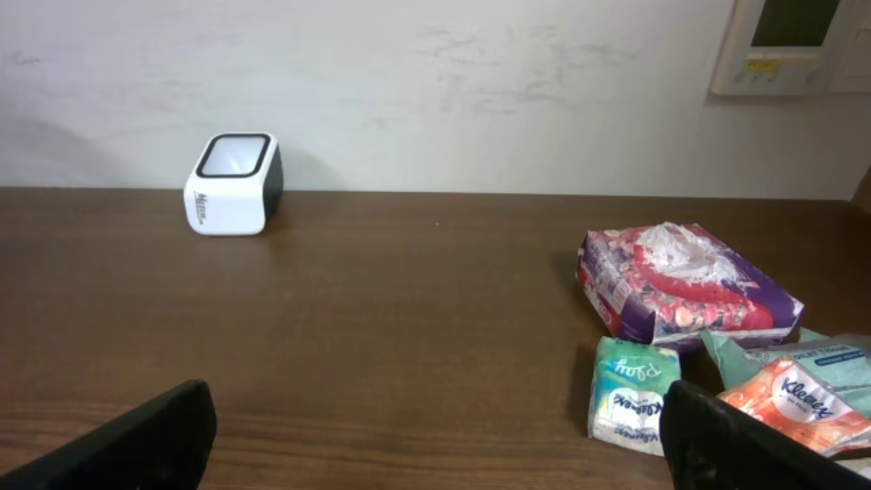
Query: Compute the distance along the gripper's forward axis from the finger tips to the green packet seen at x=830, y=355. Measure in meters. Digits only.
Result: 0.152
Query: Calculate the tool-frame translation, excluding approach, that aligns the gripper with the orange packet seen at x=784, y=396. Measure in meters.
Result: 0.198 right; 0.110 down
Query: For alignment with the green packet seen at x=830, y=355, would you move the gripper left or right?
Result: right
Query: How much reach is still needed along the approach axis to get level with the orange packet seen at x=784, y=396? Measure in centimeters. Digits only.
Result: 11.8
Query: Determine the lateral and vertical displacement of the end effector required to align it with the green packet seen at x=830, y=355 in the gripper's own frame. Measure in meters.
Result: 0.252 right; 0.109 down
